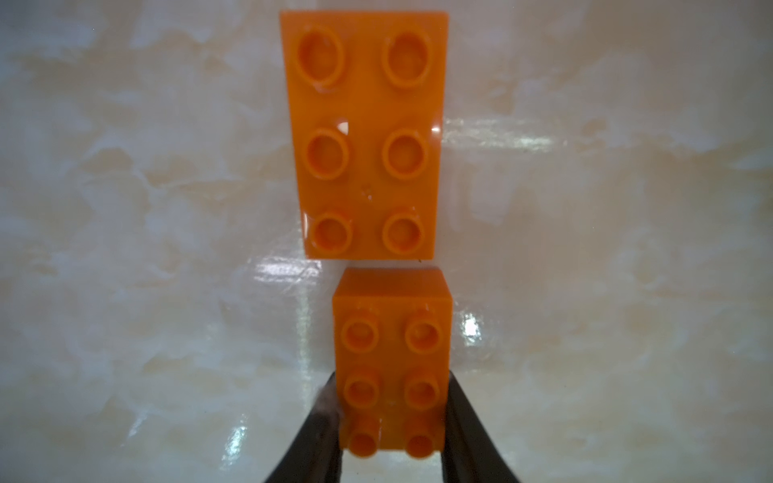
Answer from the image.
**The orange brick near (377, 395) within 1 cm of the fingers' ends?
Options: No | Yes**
No

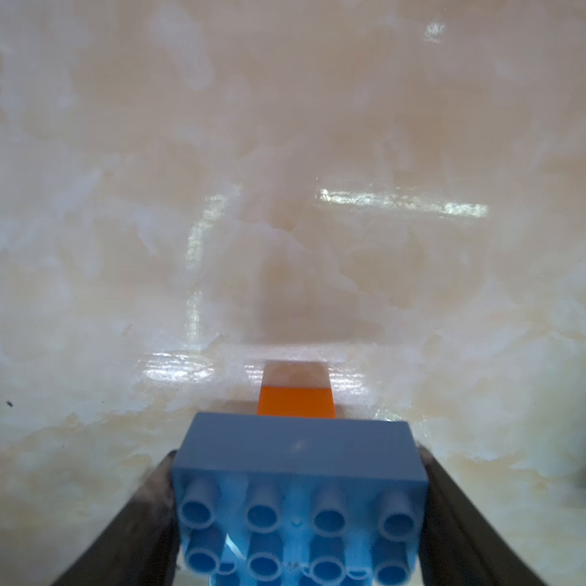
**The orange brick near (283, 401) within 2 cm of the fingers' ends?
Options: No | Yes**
No

